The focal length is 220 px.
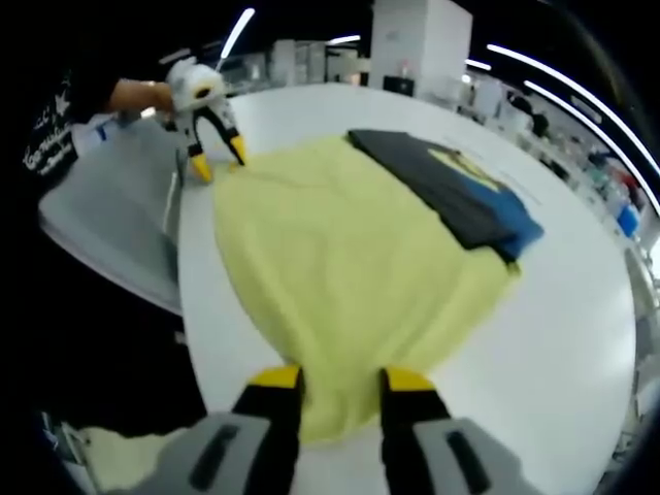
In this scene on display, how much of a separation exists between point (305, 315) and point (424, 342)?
0.081 metres

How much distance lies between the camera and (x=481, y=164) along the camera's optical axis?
1.128 feet

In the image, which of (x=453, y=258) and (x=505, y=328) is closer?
(x=505, y=328)

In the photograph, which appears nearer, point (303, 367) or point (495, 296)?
point (303, 367)

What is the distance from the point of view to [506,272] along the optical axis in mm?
166

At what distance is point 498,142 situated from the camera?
21.51 inches

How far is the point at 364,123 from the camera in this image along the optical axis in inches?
17.04

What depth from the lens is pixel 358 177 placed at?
252 millimetres

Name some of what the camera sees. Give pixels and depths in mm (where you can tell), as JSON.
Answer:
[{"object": "grey chair", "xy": [113, 227]}, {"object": "yellow cloth", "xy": [340, 258], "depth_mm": 172}, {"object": "garment", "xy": [454, 191], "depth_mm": 244}]

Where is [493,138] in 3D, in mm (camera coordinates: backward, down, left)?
(-573, -508, -613)

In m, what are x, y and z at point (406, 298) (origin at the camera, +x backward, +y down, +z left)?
(-0.150, 0.022, -0.050)

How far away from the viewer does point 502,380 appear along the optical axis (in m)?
0.108

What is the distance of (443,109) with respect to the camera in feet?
2.672

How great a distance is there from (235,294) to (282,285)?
0.037 m

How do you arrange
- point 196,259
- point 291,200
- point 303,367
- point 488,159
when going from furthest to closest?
point 488,159, point 291,200, point 196,259, point 303,367

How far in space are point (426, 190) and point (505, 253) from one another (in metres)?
0.121

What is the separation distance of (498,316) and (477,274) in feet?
0.137

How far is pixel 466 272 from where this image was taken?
0.540 ft
